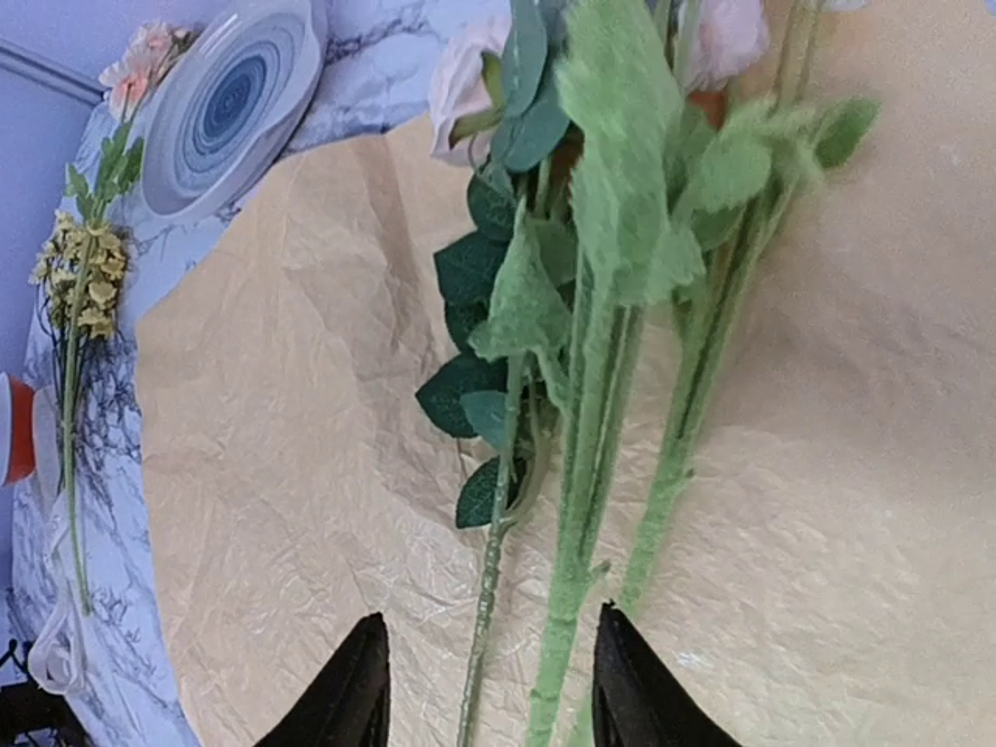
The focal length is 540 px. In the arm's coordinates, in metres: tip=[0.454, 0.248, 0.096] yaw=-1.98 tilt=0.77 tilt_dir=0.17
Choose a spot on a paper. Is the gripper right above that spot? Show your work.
Paper: at (820, 599)
Going straight down, the gripper lands at: (607, 563)
Error right in the image ≈ 0.070 m
Error up in the image ≈ -0.013 m
Image right, in the arm's axes = (cos(yaw), sin(yaw)) = (cos(-1.98), sin(-1.98)) = (-0.398, -0.917)
Image up, in the arm's axes = (-sin(yaw), cos(yaw)) = (0.917, -0.398)
Move = error right × image right + error up × image up = 0.070 × (-0.398, -0.917) + (-0.013) × (0.917, -0.398) = (-0.040, -0.059) m
Target = tip + move = (0.454, 0.248) + (-0.040, -0.059) = (0.414, 0.189) m
Length of the move = √((-0.040)² + (-0.059)²) = 0.071 m
Lined up (within 0.02 m)? 0.071 ≥ 0.02, so no
